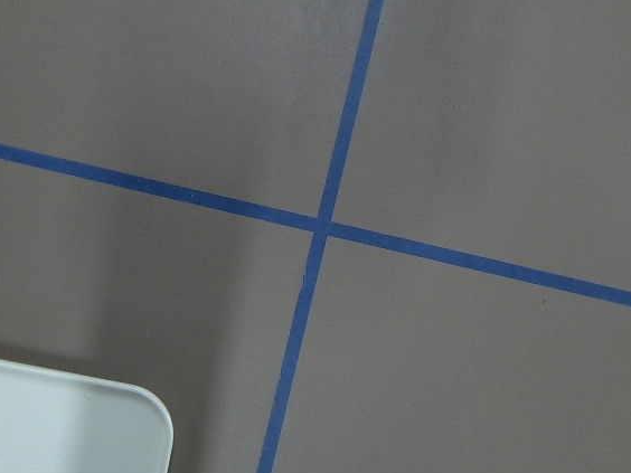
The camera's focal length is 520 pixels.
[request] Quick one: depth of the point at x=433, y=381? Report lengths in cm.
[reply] Roughly 36.5cm
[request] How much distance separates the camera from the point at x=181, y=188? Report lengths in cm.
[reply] Roughly 35.7cm
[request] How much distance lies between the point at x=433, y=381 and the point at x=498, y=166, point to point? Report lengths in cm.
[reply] Roughly 15.9cm
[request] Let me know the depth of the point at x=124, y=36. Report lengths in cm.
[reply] Roughly 35.6cm
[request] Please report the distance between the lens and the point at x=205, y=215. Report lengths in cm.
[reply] Roughly 35.8cm
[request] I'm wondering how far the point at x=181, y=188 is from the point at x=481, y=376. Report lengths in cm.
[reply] Roughly 24.9cm
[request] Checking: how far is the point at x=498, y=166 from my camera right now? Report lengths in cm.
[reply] Roughly 36.9cm
